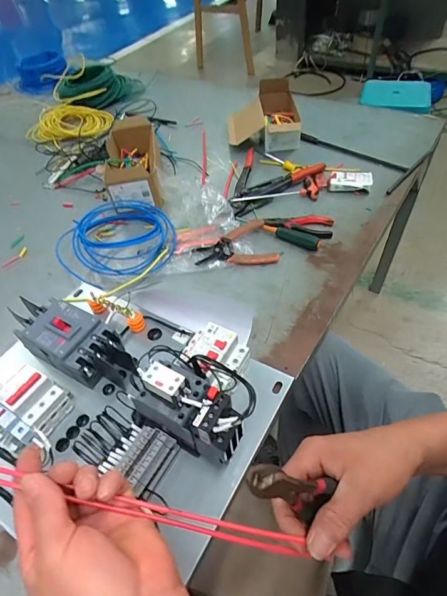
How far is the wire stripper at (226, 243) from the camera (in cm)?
69.9
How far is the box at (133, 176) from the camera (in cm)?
84.7
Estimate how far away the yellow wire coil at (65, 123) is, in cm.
108.5
